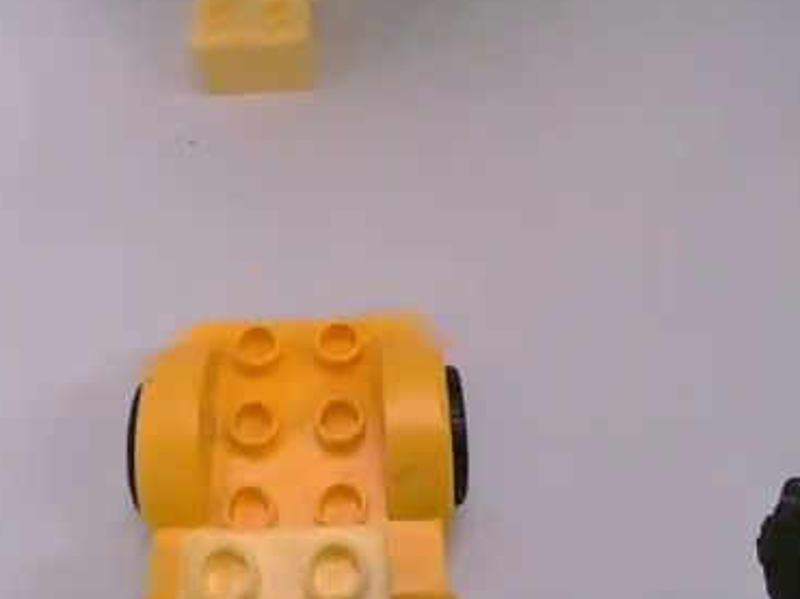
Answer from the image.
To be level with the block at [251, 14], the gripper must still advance 0.164 m.
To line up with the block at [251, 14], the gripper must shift left.
